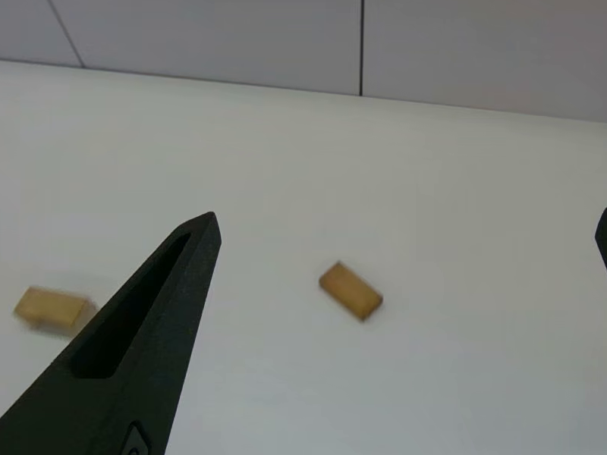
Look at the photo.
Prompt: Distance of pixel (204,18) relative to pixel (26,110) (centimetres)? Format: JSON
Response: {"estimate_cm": 27.2}

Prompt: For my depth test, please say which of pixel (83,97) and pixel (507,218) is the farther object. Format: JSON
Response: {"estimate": "pixel (83,97)"}

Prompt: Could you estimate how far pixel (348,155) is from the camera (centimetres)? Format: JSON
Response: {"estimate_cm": 61.8}

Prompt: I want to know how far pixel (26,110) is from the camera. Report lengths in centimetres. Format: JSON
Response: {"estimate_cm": 65.5}

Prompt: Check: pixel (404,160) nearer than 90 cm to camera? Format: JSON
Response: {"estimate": true}

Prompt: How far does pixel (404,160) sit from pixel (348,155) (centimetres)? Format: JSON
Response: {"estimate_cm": 6.9}

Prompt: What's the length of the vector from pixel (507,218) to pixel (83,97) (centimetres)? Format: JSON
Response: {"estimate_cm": 57.5}

